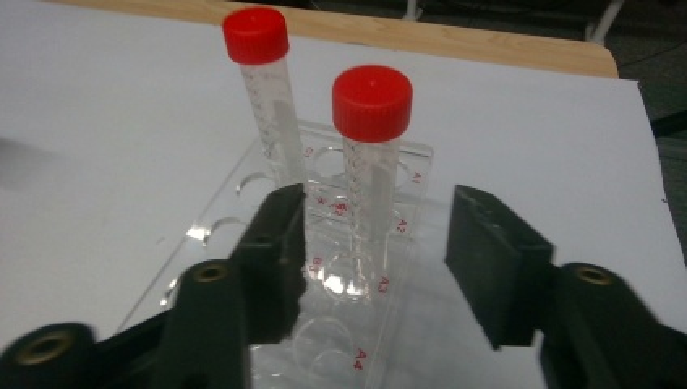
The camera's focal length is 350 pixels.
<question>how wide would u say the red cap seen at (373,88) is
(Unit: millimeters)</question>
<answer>Probably around 19 millimeters.</answer>
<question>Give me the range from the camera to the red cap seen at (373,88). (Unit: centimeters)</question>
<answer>Close to 8.7 centimeters.</answer>
